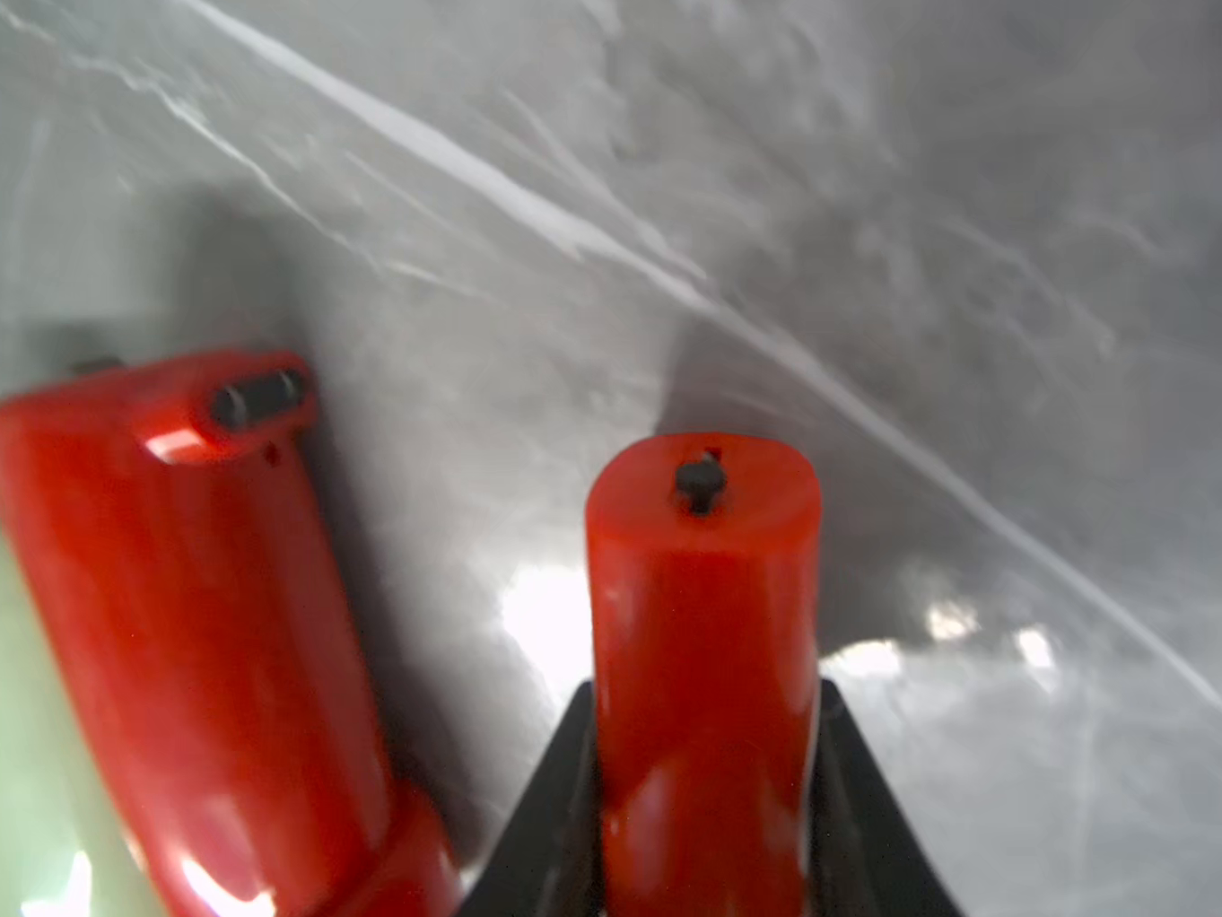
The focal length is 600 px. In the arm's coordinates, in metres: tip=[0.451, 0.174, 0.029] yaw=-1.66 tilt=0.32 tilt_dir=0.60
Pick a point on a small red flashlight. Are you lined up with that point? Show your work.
Small red flashlight: pixel (701, 592)
Where the gripper would land: (694, 715)
Error right in the picture ~ 0.005 m
Error up in the picture ~ 0.035 m
Picture right, in the arm's axes = (cos(yaw), sin(yaw)) = (cos(-1.66), sin(-1.66)) = (-0.089, -0.996)
Picture up, in the arm's axes = (-sin(yaw), cos(yaw)) = (0.996, -0.089)
Move = error right * picture right + error up * picture up = 0.005 * (-0.089, -0.996) + 0.035 * (0.996, -0.089) = (0.034, -0.008) m
Goal = tip + move = (0.451, 0.174) + (0.034, -0.008) = (0.485, 0.166) m
Length of the move = sqrt(0.034**2 + (-0.008)**2) = 0.035 m
Lined up (within 0.02 m)? 0.035 >= 0.02, so no
